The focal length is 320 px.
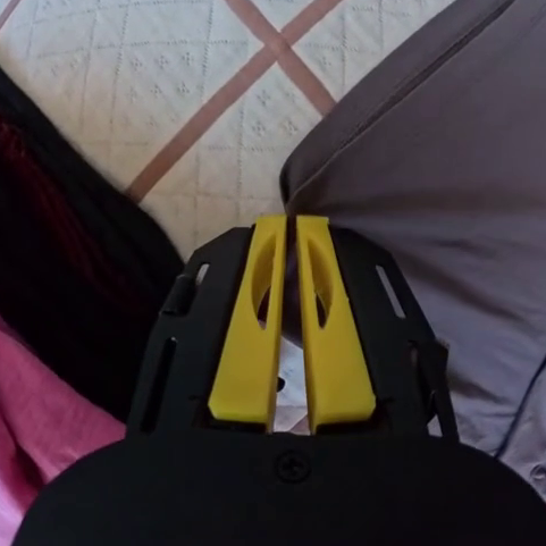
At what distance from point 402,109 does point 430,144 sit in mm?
24

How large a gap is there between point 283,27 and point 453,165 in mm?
114

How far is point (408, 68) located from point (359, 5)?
0.042 meters

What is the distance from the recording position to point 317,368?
7.4cm

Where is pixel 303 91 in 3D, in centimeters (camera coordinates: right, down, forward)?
(1.5, -8.6, 13.5)

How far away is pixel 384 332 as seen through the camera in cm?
7.9

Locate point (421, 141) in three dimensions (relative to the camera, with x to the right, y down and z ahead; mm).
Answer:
(77, -66, 144)

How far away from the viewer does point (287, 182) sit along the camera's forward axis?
15.0 cm

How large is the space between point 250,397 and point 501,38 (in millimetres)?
215

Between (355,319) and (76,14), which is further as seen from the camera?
(76,14)

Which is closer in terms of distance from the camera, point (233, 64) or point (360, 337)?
point (360, 337)

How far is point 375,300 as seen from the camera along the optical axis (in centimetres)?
8.7

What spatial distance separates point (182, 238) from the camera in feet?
0.521

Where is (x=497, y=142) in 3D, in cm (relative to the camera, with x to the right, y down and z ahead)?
(12.6, -6.8, 14.1)

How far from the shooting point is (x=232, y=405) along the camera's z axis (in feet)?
0.221

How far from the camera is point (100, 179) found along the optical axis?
0.149 metres

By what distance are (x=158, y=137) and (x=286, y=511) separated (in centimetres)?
15.6

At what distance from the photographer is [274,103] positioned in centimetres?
13.7

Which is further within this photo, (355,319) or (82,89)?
(82,89)

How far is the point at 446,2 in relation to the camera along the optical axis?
114 mm

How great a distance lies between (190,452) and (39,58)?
212 millimetres
